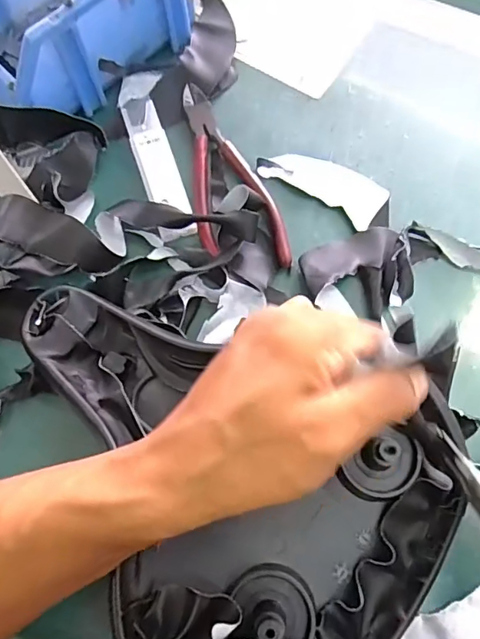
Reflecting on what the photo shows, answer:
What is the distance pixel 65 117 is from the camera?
1.163ft

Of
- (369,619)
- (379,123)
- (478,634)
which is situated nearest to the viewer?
(369,619)

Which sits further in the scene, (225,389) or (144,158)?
(144,158)

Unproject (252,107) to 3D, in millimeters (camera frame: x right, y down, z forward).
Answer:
(9, -162, 378)

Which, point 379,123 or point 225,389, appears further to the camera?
point 379,123

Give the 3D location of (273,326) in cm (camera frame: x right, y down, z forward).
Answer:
(1.2, 0.3, 18.0)

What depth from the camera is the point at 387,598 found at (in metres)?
0.230

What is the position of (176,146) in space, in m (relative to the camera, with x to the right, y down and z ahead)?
(-0.045, -0.123, 0.354)

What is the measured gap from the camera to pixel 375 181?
0.351 meters

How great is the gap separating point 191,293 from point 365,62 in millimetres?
237

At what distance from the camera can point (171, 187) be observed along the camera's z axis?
0.341m

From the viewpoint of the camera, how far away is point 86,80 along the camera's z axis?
1.161 feet

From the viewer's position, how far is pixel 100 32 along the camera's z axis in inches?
13.47

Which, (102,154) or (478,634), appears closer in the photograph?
(478,634)

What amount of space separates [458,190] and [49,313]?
0.284 metres

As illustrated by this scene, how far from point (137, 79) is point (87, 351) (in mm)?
224

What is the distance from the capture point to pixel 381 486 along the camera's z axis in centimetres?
23.4

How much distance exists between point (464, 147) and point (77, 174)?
0.281m

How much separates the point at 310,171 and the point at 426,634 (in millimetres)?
291

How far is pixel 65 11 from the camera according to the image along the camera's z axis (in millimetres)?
311

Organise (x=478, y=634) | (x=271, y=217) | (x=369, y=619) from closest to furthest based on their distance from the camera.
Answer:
(x=369, y=619)
(x=478, y=634)
(x=271, y=217)

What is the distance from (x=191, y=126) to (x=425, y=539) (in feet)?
0.999

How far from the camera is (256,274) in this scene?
0.322m
